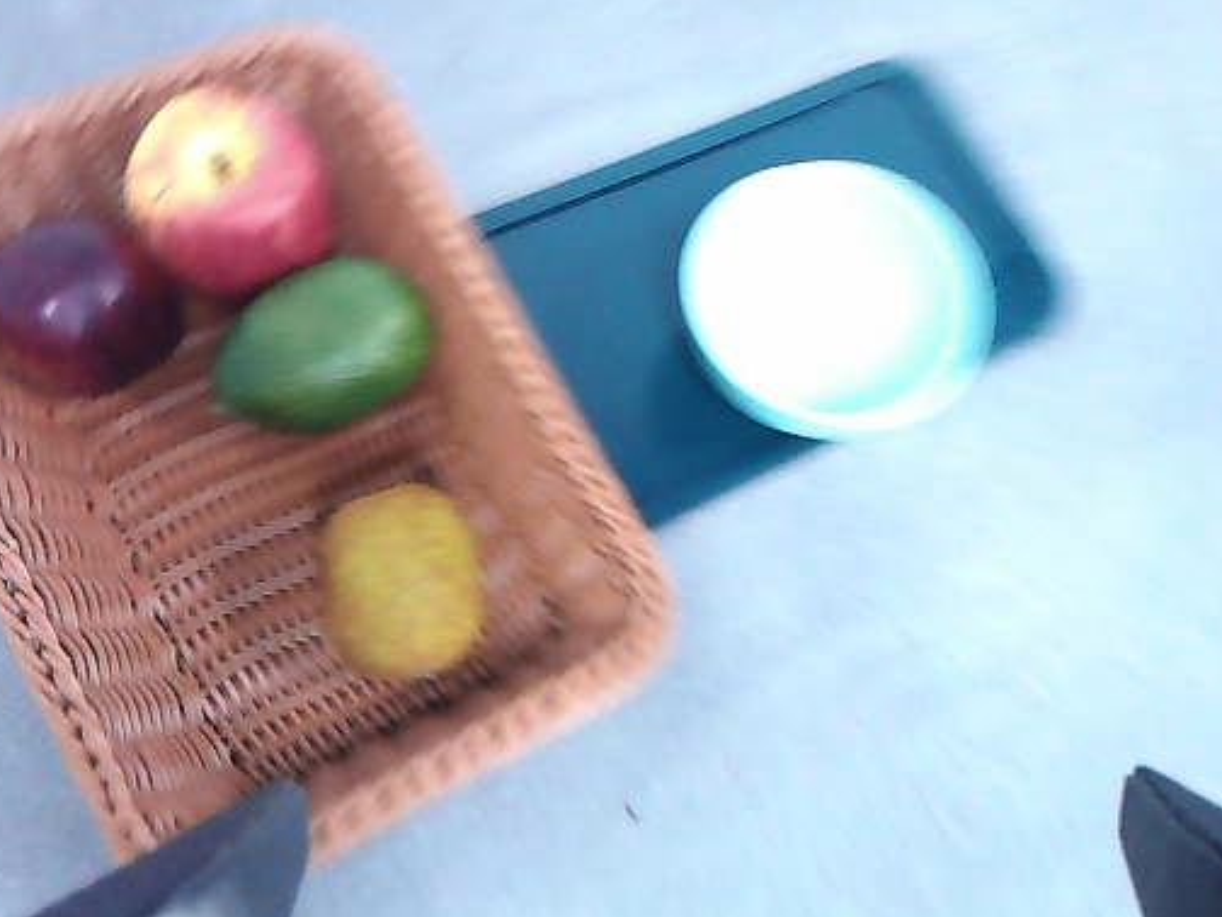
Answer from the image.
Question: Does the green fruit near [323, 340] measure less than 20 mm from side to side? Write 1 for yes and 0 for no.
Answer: 0

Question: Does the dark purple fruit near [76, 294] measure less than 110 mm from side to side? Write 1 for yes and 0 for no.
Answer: 1

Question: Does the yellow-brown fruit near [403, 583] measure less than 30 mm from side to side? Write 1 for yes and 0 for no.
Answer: 0

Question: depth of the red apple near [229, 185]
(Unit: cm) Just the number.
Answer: 39.4

